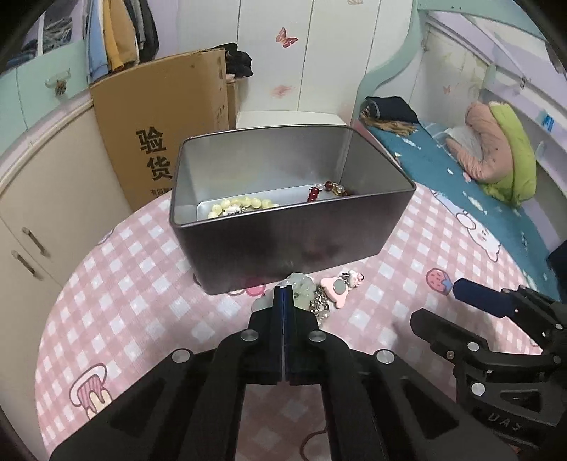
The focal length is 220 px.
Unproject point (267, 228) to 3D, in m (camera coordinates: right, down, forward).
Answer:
(-0.008, -0.004, 0.105)

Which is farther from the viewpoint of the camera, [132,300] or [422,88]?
[422,88]

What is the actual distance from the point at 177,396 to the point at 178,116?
0.74 metres

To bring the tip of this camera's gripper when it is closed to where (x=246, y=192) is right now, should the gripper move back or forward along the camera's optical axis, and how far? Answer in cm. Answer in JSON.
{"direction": "forward", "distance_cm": 6.5}

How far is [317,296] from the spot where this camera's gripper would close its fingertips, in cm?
2.4

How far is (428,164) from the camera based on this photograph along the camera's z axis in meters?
0.91

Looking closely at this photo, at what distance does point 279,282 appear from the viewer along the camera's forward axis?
15.0 centimetres

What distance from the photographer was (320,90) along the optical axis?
1.17 meters

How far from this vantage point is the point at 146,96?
18.69 inches

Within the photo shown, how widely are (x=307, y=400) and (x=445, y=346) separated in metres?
0.08

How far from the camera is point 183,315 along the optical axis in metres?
0.13

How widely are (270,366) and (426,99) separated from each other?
6.125 ft

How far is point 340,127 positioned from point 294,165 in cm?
5.4

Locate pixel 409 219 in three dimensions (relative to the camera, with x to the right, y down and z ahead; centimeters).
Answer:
(13.0, -1.9, 20.2)

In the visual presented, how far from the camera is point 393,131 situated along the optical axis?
3.548 feet

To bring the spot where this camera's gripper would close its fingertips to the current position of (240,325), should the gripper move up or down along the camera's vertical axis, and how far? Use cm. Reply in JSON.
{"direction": "down", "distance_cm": 2.0}

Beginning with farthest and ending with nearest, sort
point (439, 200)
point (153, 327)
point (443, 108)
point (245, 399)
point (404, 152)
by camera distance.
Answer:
point (443, 108) > point (404, 152) > point (439, 200) > point (153, 327) > point (245, 399)

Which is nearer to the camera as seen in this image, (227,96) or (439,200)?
(439,200)

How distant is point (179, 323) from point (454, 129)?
1672 millimetres

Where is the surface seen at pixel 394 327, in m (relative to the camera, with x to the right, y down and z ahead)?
(0.078, 0.063, 0.132)

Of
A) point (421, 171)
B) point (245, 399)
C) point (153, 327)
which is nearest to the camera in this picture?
point (245, 399)

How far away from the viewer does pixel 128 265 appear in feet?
0.48

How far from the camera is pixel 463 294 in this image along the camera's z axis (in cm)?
12.9

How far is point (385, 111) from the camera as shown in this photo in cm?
102.5

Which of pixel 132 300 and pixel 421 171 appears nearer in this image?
pixel 132 300

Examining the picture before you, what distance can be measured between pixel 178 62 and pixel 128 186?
552 millimetres

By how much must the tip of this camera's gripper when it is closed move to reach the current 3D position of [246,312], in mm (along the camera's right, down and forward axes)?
(-25, 13, 5)
